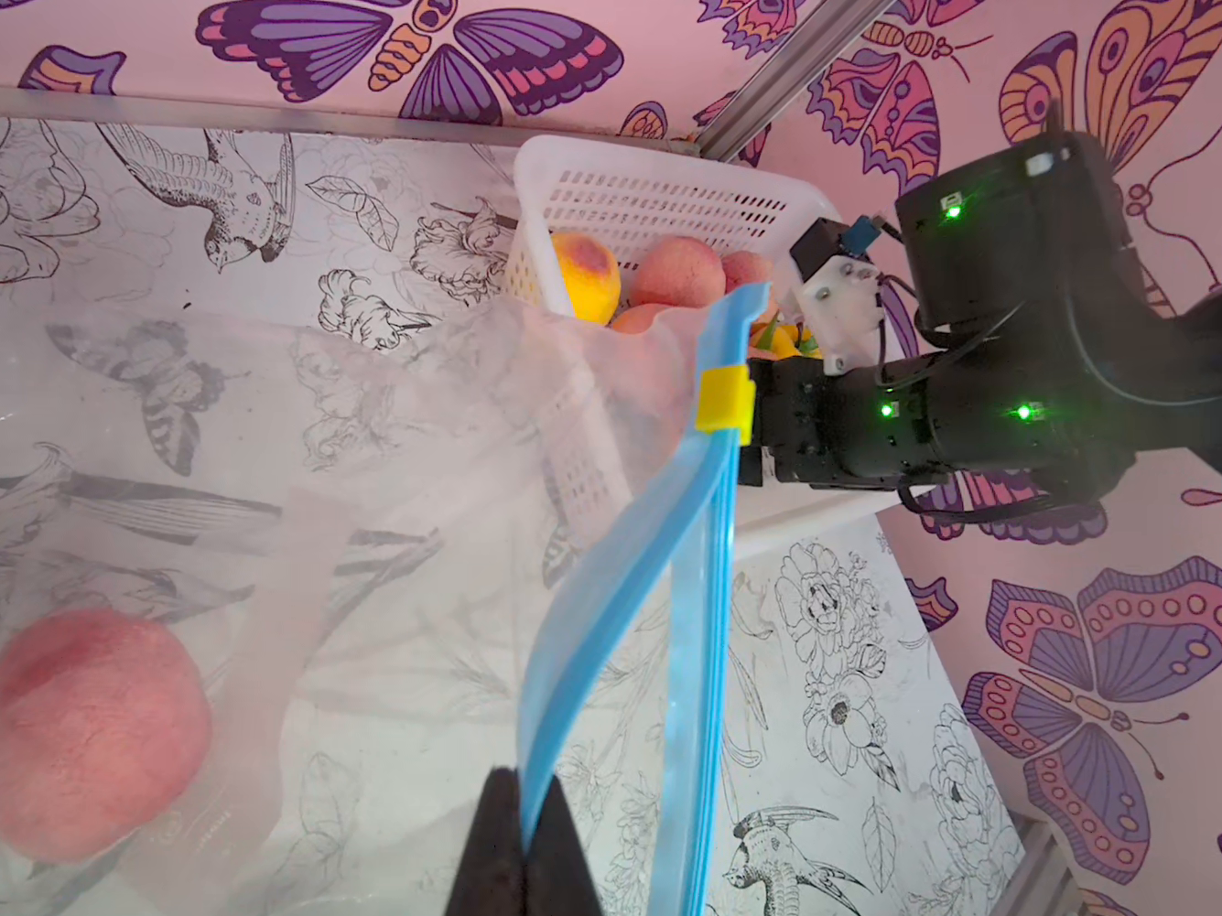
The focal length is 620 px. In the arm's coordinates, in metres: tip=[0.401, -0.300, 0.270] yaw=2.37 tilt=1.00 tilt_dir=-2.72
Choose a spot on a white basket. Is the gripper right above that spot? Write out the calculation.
White basket: at (624, 196)
Where the gripper would land: (266, 774)
Offset right in the image ≈ 0.159 m
Offset up in the image ≈ 0.329 m
Image right, in the arm's axes = (cos(yaw), sin(yaw)) = (cos(2.37), sin(2.37)) = (-0.717, 0.697)
Image up, in the arm's axes = (-sin(yaw), cos(yaw)) = (-0.697, -0.717)
Move = offset right * image right + offset up * image up = 0.159 * (-0.717, 0.697) + 0.329 * (-0.697, -0.717) = (-0.343, -0.125) m
Goal = tip + move = (0.401, -0.300) + (-0.343, -0.125) = (0.058, -0.425) m
Distance to move = sqrt((-0.343)^2 + (-0.125)^2) = 0.365 m
Lined up (within 0.02 m)? 0.365 >= 0.02, so no
